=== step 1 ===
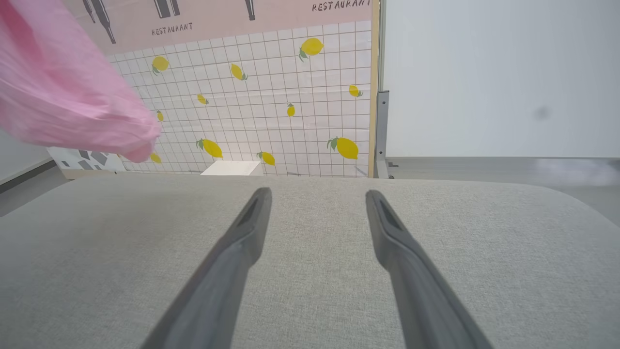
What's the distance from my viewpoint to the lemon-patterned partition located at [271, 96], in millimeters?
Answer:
864 mm.
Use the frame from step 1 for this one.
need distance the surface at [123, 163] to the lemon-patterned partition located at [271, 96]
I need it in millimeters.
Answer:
902 mm.
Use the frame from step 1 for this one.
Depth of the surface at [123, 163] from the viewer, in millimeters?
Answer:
1192 mm.
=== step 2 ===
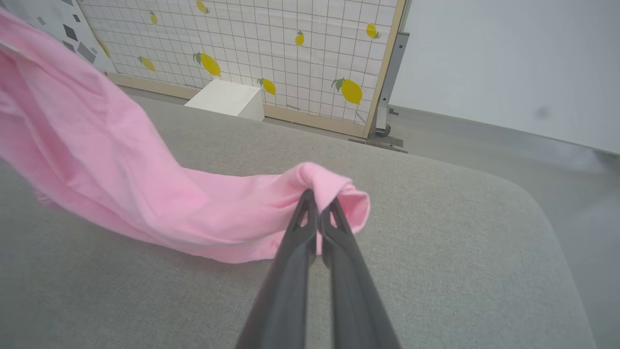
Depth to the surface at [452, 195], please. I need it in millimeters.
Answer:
391 mm.
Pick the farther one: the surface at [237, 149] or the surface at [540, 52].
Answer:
The surface at [540, 52].
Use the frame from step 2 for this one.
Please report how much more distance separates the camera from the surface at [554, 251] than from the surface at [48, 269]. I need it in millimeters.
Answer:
60 mm.
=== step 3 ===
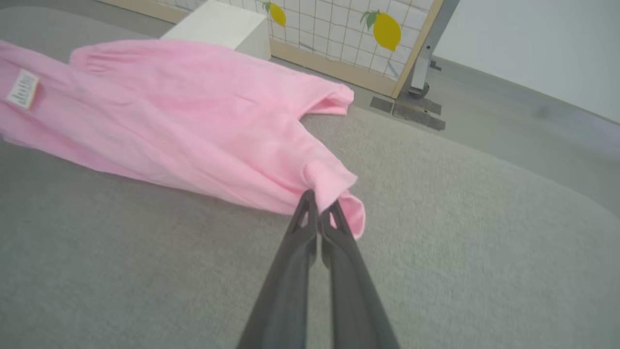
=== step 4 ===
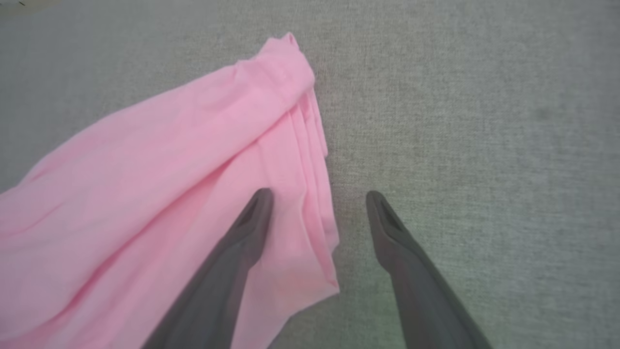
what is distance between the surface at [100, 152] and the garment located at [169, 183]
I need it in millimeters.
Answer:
58 mm.
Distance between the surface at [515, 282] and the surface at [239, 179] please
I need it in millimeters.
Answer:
125 mm.
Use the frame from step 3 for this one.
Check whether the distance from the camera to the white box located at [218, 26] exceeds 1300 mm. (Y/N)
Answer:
N.
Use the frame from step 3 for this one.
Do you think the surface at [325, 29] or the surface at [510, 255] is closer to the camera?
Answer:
The surface at [510, 255].
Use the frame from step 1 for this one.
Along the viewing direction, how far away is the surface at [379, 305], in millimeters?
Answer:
217 mm.
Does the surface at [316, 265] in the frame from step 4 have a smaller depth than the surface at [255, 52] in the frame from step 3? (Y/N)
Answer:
Y.
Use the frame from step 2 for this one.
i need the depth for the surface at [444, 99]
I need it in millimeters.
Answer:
949 mm.
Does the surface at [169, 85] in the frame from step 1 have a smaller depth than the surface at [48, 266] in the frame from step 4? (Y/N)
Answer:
N.
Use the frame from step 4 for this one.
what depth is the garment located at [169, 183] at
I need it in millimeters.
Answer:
118 mm.
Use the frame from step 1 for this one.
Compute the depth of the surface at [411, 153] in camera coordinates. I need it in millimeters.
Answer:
1017 mm.
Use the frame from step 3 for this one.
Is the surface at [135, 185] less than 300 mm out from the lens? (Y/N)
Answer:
Y.
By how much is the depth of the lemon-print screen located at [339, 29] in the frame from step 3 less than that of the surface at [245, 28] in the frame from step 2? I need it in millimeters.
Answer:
141 mm.
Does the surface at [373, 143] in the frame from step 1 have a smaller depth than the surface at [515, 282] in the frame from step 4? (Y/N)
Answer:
N.
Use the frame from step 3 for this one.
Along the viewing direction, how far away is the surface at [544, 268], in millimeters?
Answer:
215 mm.
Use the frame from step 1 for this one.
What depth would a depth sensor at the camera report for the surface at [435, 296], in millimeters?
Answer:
61 mm.
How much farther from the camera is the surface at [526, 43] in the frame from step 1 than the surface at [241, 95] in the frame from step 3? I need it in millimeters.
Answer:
488 mm.
